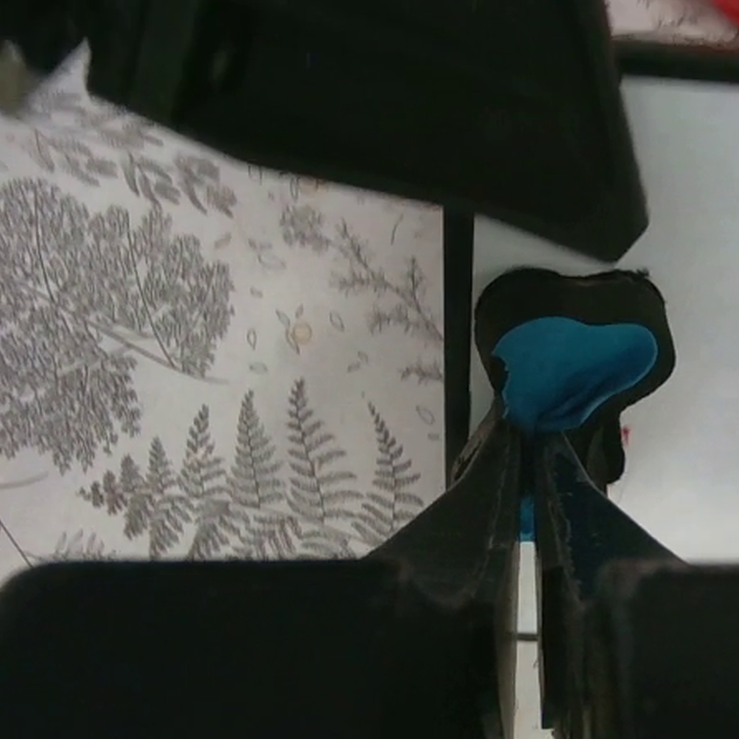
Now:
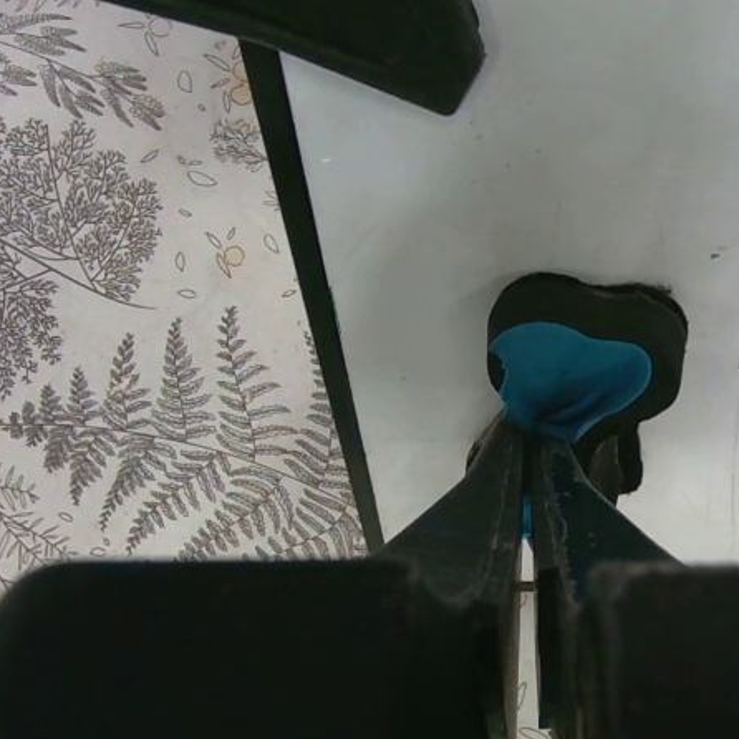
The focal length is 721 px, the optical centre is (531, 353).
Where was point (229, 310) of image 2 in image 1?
[298, 383]
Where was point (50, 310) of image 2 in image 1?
[130, 385]
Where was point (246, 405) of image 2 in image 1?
[315, 471]
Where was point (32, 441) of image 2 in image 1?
[112, 509]
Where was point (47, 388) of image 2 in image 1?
[126, 458]
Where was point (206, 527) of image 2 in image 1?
hidden
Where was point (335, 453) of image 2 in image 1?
[398, 515]
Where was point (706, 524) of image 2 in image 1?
out of view
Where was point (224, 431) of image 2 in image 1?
[294, 496]
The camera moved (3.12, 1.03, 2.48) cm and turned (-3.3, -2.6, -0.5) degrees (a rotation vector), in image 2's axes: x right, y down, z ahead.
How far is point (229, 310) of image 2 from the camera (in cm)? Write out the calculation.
Same point in image 1: (298, 383)
Lens distortion: small
With the camera's turn undone = (298, 383) rotated by (3.3, 2.6, 0.5) degrees = (334, 339)
Shift in x = 334 - 229 = 105 px
Pixels from centre = 334 - 531 = -197 px
Depth = (focal length * move right - pixels from centre * move ahead) / shift = (721 * 3.12 - (-197) * 2.48) / 105 = (2249.52 - (-488.56)) / 105 = 2738.08 / 105 = 26.1 cm
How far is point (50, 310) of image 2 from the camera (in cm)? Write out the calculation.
Same point in image 1: (130, 385)
Lens distortion: small
With the camera's turn undone = (130, 385) rotated by (3.3, 2.6, 0.5) degrees = (172, 340)
Shift in x = 172 - 50 = 122 px
Pixels from centre = 172 - 531 = -359 px
Depth = (focal length * move right - pixels from centre * move ahead) / shift = (721 * 3.12 - (-359) * 2.48) / 122 = (2249.52 - (-890.32)) / 122 = 3139.84 / 122 = 25.7 cm
